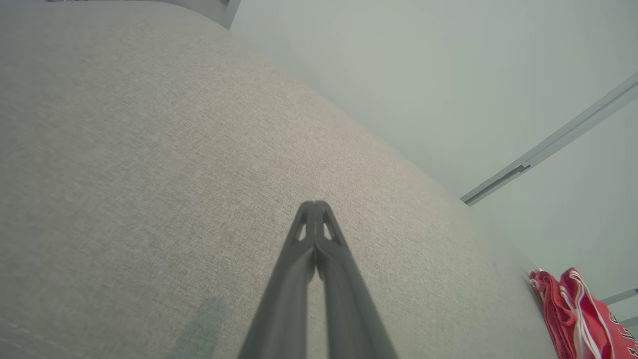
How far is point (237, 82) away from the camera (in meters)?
0.303

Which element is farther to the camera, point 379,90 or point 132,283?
point 379,90

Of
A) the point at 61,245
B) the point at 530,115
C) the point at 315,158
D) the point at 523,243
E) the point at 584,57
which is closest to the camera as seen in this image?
the point at 61,245

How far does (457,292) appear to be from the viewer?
10.87 inches

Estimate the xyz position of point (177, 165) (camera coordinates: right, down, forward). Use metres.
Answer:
(-0.105, -0.007, 0.185)

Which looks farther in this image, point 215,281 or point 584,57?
point 584,57

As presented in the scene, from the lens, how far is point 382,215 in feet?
0.937

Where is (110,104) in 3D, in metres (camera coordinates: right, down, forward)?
(-0.160, -0.054, 0.185)

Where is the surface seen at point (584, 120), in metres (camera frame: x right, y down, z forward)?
(0.750, -0.154, 0.647)

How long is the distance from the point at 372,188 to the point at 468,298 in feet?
0.557

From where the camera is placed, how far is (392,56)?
63.0 centimetres

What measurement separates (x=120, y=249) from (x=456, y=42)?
73.4 cm

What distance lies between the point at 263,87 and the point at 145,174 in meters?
0.212

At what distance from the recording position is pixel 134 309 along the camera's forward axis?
0.418ft

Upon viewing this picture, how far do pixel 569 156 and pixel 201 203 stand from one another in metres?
1.018

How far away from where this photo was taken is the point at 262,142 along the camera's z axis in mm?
251

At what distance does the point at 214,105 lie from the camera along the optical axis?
0.817 ft

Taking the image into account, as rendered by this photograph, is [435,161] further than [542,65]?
Yes

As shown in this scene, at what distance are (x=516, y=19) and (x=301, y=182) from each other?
0.663 m

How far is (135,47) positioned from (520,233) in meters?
1.229

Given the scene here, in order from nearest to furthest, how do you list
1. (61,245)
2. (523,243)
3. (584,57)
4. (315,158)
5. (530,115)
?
(61,245)
(315,158)
(584,57)
(530,115)
(523,243)

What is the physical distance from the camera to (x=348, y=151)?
1.134 ft

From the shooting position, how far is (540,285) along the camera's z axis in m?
0.411
